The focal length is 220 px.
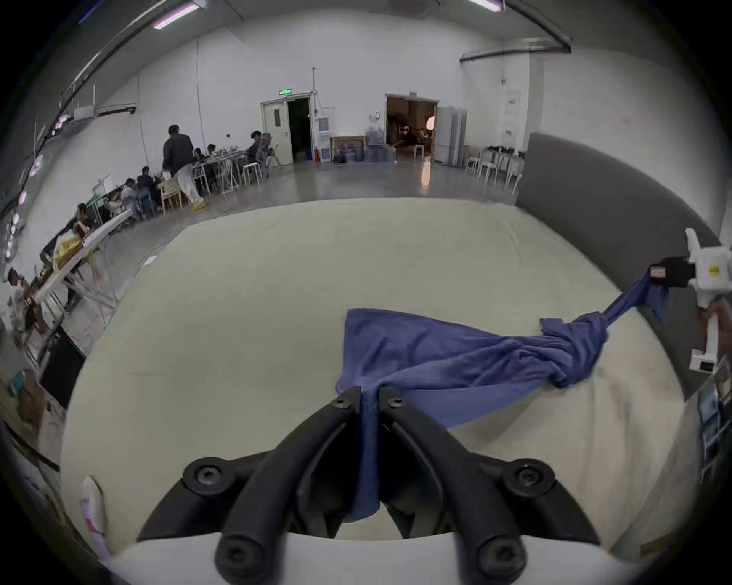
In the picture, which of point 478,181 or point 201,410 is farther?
point 478,181

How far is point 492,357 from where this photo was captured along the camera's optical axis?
1.095 feet

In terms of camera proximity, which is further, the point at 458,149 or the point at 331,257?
the point at 458,149

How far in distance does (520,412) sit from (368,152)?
627.3 cm

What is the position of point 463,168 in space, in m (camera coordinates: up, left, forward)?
(3.632, -2.820, 5.279)

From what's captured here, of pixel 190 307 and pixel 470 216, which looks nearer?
pixel 190 307

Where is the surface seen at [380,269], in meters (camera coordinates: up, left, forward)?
(0.062, -0.038, 0.566)

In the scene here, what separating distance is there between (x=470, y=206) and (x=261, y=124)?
6.584 metres

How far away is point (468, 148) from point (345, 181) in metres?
4.277

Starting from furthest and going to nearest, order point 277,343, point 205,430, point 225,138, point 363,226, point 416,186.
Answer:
point 225,138 > point 416,186 > point 363,226 > point 277,343 > point 205,430

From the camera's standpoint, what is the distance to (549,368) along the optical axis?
293 mm

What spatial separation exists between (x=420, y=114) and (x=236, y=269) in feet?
25.688

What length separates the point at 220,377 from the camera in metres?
0.321

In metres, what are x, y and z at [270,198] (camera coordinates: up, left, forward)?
(1.448, 1.471, 2.934)

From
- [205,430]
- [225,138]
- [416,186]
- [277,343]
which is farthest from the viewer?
[225,138]

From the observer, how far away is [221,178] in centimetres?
371.1

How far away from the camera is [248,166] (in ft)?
11.214

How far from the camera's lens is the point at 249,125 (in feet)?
14.447

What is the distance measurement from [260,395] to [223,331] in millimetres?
188

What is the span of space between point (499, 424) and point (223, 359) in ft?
1.645

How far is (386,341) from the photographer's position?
380 mm

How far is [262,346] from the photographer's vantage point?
0.381m

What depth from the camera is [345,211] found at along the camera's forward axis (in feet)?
2.913
